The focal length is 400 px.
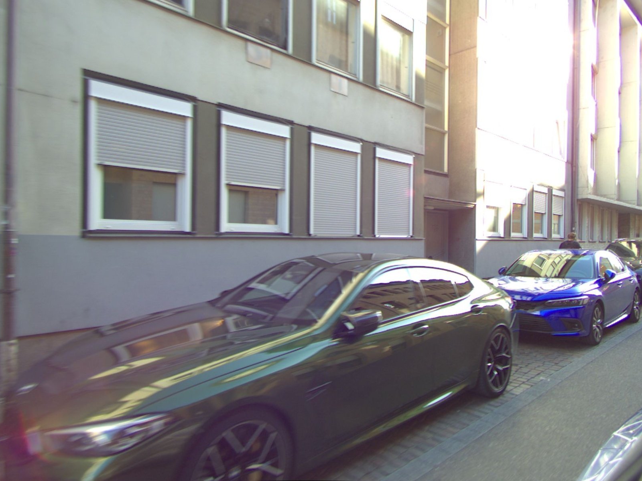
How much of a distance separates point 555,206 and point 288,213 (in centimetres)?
1119

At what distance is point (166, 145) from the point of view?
4838 mm

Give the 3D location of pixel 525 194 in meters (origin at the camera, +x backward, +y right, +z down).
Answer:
(-11.90, 5.95, -1.31)

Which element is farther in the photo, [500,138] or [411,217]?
[500,138]

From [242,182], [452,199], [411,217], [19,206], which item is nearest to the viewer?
[19,206]

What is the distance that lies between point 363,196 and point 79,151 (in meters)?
4.58

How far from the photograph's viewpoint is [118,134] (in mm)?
4478

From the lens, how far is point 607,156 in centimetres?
1736

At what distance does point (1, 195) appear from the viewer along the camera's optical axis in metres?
3.75

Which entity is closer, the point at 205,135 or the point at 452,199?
the point at 205,135

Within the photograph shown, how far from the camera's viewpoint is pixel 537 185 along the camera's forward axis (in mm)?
12567

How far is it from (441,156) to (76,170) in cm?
891

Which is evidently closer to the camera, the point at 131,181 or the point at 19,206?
the point at 19,206

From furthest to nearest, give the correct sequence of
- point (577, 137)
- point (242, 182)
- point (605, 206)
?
point (605, 206)
point (577, 137)
point (242, 182)

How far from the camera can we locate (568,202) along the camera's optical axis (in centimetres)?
1450

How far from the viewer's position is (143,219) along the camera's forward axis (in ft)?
15.6

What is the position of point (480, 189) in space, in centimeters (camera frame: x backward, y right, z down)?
(-1017, 400, -123)

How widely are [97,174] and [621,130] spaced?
22.5m

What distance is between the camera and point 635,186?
19602 millimetres

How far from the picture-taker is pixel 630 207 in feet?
68.2

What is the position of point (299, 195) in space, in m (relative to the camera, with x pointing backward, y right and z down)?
(-6.24, -0.35, -0.69)

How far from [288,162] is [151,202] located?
2173 mm

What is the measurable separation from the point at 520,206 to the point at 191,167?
426 inches
